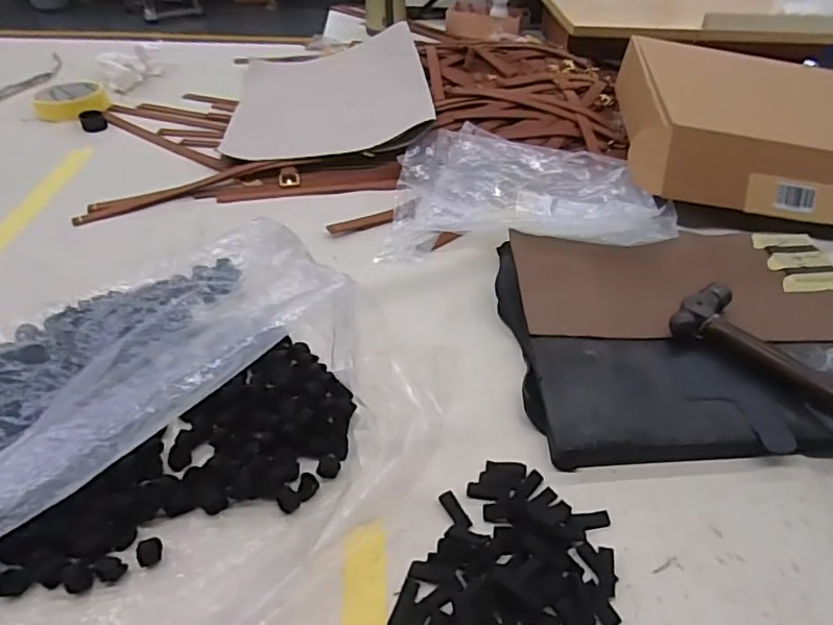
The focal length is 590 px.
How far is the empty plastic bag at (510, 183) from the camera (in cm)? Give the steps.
Endpoints: (387, 237), (676, 218)
Physical span ≈ 33.5 cm
Span in pixels = √((676 - 387)² + (237 - 218)²) = 290 px
Distance from the camera = focal length · physical span / span in pixels = 590 · 33.5 / 290 = 68.2 cm
